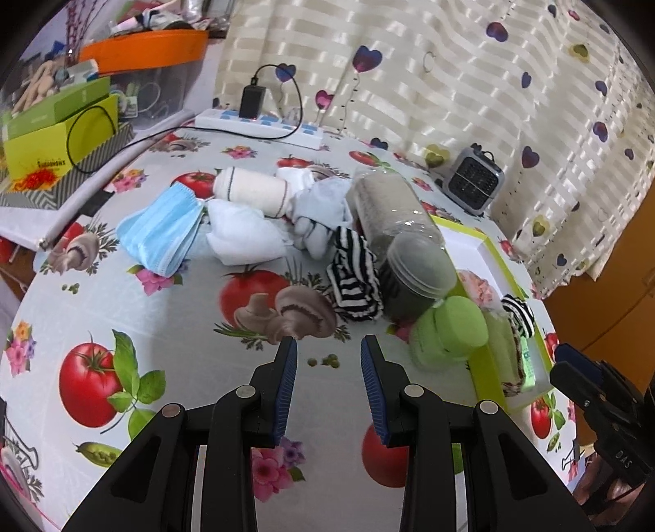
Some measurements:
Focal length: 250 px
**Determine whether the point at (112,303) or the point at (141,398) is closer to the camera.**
The point at (141,398)

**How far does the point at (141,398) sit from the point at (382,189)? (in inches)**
12.3 in

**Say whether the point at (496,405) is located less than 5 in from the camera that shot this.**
Yes

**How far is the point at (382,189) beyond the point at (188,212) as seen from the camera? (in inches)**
2.9 in

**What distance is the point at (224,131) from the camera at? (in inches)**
15.4 in

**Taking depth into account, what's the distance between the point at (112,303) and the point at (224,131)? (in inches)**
15.0 in

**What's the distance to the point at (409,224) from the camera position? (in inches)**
9.5 in

